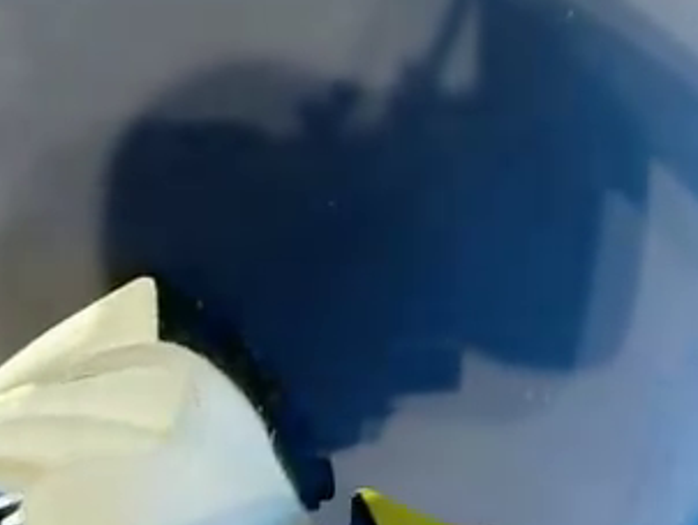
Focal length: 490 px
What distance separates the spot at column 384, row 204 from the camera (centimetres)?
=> approximately 16.2 cm
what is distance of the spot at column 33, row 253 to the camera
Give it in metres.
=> approximately 0.132 m
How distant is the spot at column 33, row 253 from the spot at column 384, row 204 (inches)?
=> approximately 4.6 in
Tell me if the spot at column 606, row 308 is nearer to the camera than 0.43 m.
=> yes
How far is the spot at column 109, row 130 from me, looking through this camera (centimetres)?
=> approximately 13.7 cm
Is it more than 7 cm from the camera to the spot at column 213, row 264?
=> yes
